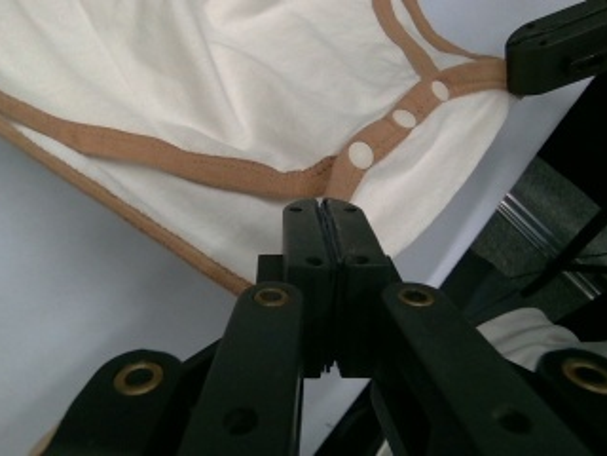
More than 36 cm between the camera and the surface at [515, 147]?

No.

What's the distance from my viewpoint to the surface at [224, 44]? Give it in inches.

6.9 in.

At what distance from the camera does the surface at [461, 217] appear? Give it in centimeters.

18.9 cm.

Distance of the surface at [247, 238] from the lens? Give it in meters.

0.121 m.

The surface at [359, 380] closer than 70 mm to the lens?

No.

